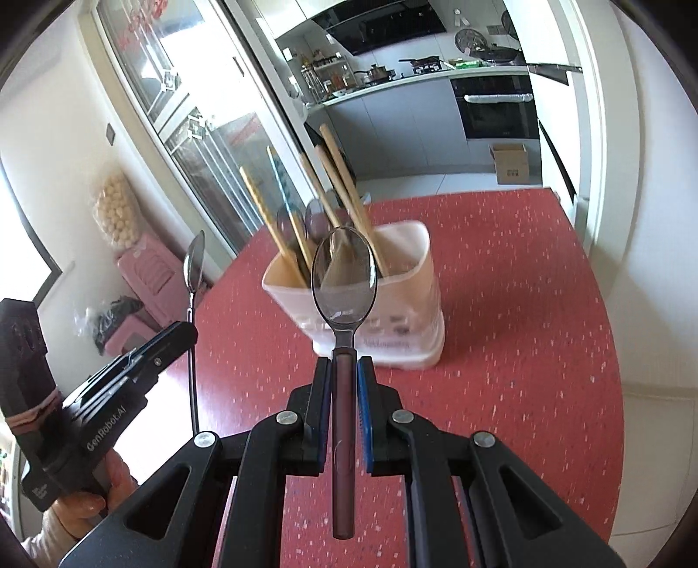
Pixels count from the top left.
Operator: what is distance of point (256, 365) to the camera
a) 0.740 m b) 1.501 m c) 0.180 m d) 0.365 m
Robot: d) 0.365 m
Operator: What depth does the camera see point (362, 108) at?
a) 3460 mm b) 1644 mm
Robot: b) 1644 mm
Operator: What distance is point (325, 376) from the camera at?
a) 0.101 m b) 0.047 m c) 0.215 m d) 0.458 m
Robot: a) 0.101 m
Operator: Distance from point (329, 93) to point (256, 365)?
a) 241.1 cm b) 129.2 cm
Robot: a) 241.1 cm
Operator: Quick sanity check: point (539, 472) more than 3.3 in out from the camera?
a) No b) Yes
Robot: b) Yes
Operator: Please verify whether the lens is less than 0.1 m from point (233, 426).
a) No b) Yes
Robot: a) No
